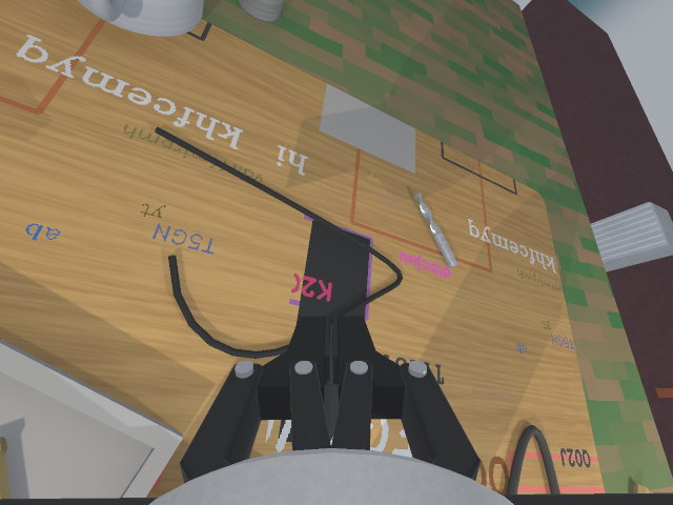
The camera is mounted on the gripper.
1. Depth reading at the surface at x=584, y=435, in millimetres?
273 mm.
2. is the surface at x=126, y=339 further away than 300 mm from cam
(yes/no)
No.
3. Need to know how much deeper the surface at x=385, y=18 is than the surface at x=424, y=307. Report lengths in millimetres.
124 mm.
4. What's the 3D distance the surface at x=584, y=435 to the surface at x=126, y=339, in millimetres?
353 mm.
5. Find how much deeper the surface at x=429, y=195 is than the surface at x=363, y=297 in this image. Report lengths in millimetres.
69 mm.
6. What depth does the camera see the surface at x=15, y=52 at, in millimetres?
177 mm.
